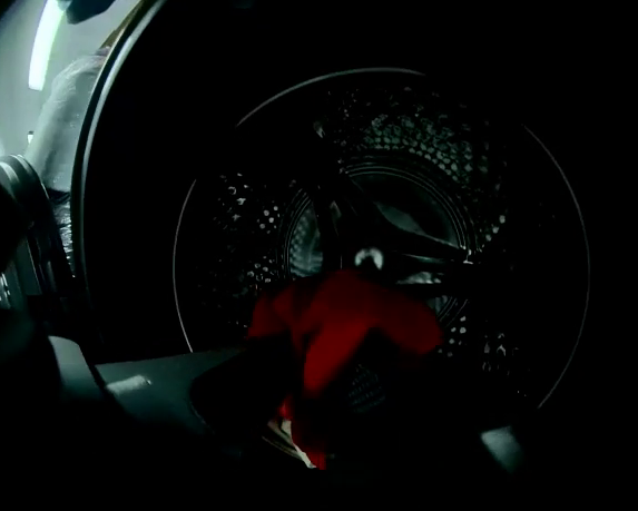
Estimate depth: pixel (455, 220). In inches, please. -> 13
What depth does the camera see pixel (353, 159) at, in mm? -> 369
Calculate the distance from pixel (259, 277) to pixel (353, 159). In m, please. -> 0.38
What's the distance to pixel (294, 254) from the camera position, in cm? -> 49
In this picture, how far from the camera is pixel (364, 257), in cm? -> 45
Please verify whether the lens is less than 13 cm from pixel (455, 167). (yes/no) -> no
